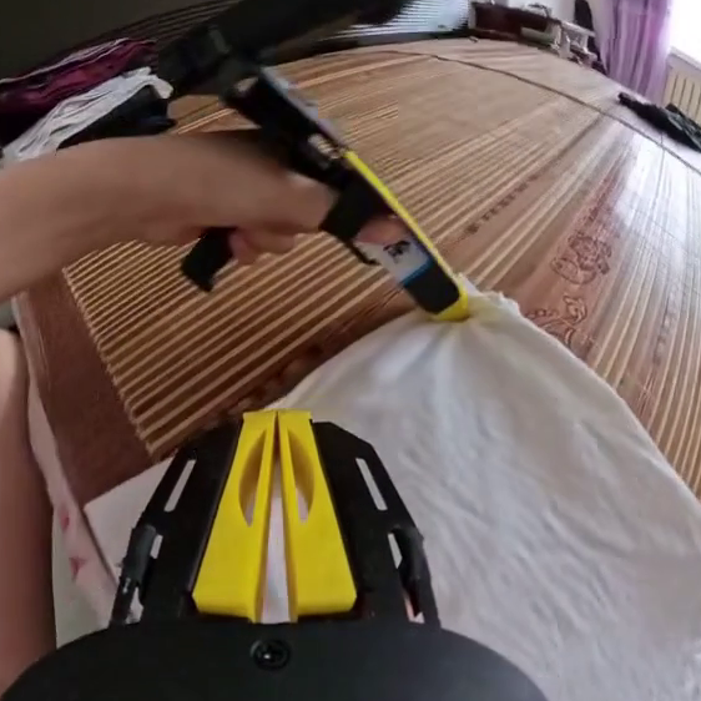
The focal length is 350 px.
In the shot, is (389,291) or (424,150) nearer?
(389,291)

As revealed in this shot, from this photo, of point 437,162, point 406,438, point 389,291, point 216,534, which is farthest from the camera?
point 437,162

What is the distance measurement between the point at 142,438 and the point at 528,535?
26.8 centimetres

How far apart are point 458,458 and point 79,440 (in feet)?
0.930

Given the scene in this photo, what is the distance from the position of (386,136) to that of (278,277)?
352mm

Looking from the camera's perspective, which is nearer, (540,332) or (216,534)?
(216,534)

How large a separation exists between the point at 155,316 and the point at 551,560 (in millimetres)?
360

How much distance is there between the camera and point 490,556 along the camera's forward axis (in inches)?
6.80

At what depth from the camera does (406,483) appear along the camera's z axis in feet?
0.644

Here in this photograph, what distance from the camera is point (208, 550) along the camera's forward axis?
0.061 metres

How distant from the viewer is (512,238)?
36.1 cm

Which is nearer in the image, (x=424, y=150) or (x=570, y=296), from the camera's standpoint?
(x=570, y=296)

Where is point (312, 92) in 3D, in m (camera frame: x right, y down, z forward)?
(-0.055, -0.566, 0.661)

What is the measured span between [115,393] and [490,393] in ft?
0.942

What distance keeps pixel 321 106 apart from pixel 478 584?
749mm

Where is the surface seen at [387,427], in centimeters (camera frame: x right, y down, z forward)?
(2.4, 4.7, 21.5)

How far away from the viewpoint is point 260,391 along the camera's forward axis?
0.251m

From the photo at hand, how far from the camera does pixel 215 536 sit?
6.4 cm

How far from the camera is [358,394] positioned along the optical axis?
0.226 metres

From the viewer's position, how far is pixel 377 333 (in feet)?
0.847

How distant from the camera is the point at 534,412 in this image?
0.216 metres

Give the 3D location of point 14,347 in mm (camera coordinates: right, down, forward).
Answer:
(-390, -12, 287)

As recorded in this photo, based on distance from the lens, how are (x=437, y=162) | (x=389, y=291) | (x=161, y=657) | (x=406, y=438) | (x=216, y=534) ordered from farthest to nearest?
(x=437, y=162) > (x=389, y=291) > (x=406, y=438) > (x=216, y=534) > (x=161, y=657)
